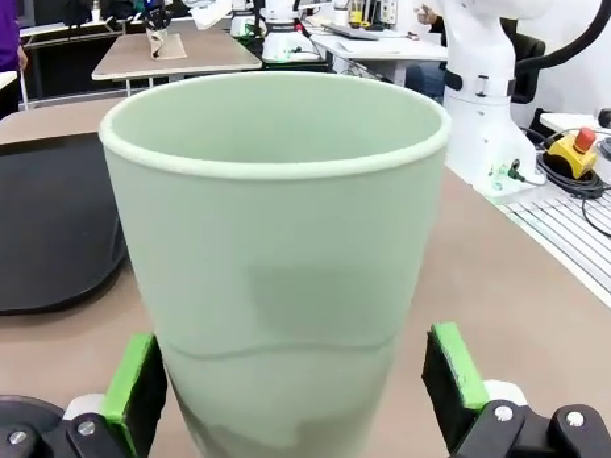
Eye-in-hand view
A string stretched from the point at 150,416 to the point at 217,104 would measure 0.09 meters.
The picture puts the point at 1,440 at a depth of 0.08 meters.
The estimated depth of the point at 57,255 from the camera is 0.33 meters.
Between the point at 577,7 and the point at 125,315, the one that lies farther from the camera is the point at 577,7.
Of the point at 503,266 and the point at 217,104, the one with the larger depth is the point at 503,266.
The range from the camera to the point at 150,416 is 0.12 meters.
